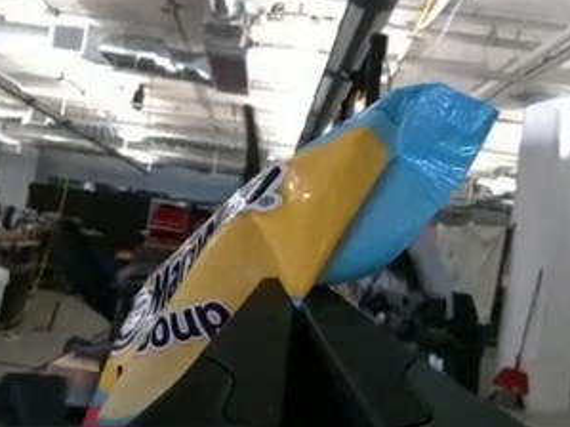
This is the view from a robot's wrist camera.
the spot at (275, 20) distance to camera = 448 cm
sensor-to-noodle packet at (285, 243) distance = 10 cm
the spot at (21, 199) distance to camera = 568 cm
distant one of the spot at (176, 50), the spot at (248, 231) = The spot at (176, 50)
